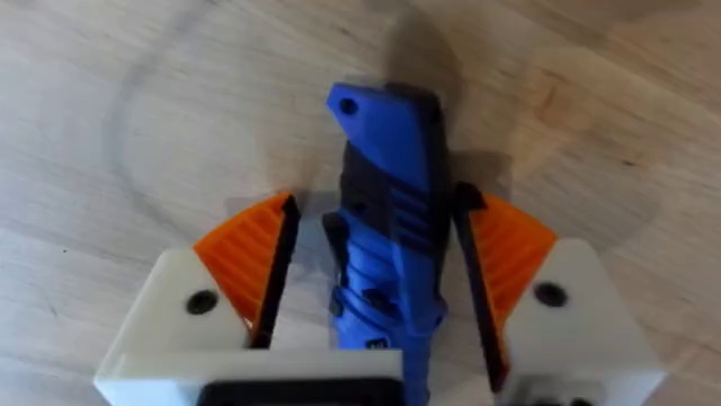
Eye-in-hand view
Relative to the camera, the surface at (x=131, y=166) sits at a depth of 0.202 meters.
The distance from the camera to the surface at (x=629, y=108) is 0.204 meters.
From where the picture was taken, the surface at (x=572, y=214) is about 0.224 meters away.
